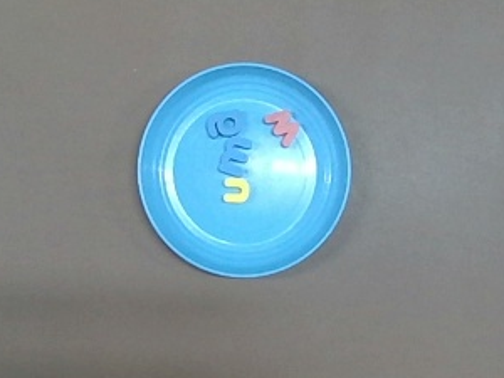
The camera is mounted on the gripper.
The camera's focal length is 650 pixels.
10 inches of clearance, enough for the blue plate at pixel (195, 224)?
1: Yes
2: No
1
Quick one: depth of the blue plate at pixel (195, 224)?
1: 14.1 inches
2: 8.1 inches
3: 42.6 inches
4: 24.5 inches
4
